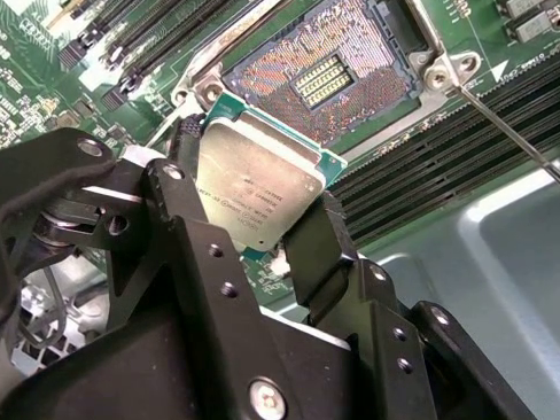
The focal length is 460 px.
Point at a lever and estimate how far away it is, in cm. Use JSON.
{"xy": [521, 142], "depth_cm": 14.2}
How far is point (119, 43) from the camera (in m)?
0.166
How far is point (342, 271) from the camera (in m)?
0.128
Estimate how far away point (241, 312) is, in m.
0.079
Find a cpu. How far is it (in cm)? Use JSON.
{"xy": [256, 187], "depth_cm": 14.8}
